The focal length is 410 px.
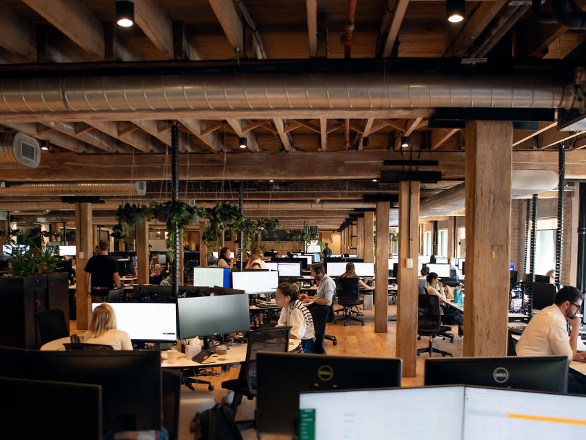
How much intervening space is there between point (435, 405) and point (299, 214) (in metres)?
16.5

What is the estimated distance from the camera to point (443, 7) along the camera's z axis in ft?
9.91

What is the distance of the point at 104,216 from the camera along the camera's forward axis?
63.8 feet

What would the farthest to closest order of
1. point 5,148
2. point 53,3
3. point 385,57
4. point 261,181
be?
point 261,181 → point 5,148 → point 385,57 → point 53,3

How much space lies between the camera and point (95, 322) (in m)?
3.47

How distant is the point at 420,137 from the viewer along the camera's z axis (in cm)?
671

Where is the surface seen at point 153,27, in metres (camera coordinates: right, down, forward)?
(-0.97, -1.34, 2.89)

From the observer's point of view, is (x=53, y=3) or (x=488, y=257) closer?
(x=53, y=3)

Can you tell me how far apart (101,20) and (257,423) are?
3.09m

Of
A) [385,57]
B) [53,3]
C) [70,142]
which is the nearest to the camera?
[53,3]

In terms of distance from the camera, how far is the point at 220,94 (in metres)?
3.19

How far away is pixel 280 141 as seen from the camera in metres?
6.42

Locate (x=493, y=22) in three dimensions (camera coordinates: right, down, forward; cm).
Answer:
(136, -134, 277)

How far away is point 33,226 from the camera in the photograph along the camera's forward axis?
2519 centimetres

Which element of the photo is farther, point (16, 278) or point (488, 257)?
point (16, 278)

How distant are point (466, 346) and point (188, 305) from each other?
2604 mm

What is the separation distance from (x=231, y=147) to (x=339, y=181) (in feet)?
12.5

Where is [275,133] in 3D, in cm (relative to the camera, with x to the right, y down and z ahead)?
(-25, -121, 575)

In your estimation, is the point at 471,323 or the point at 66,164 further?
the point at 66,164

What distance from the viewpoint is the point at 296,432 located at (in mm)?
1668

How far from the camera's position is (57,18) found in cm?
264

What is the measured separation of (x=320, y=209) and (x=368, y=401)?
12.8 metres

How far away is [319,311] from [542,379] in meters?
3.07
